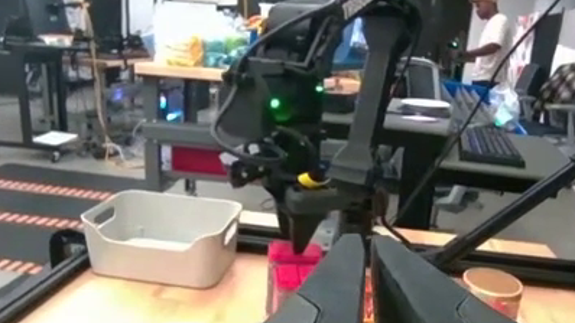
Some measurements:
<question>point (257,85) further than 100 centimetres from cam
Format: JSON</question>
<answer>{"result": false}</answer>
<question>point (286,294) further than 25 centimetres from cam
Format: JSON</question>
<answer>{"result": true}</answer>
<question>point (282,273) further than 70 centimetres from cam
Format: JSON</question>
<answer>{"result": false}</answer>
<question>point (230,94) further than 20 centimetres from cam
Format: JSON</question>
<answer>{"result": true}</answer>
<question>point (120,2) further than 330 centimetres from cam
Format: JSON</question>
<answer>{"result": true}</answer>
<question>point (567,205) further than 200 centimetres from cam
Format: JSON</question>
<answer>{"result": true}</answer>
